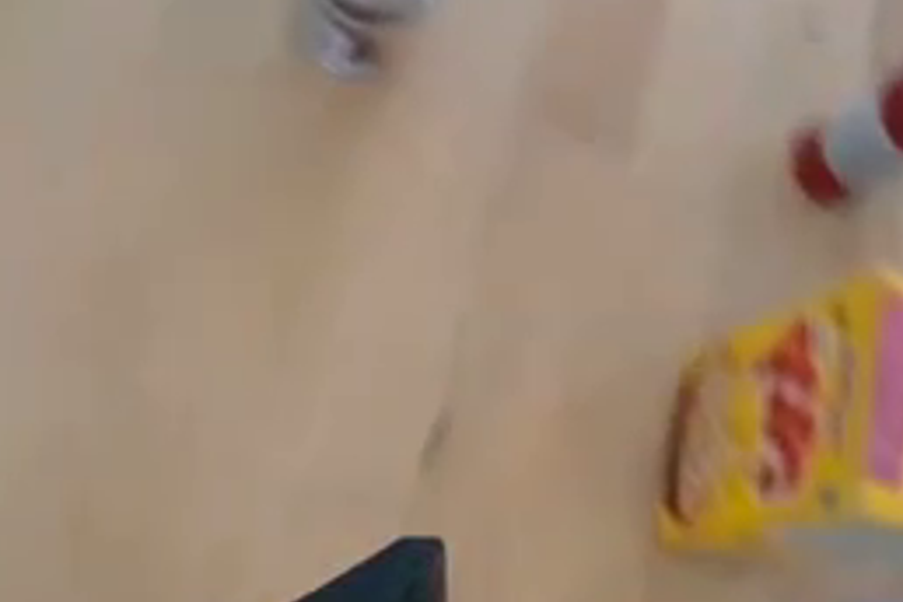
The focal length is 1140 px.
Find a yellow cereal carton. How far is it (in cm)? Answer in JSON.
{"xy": [831, 404], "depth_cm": 32.2}
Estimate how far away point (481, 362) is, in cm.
39.1
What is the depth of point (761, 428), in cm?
35.4
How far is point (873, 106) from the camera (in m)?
0.408
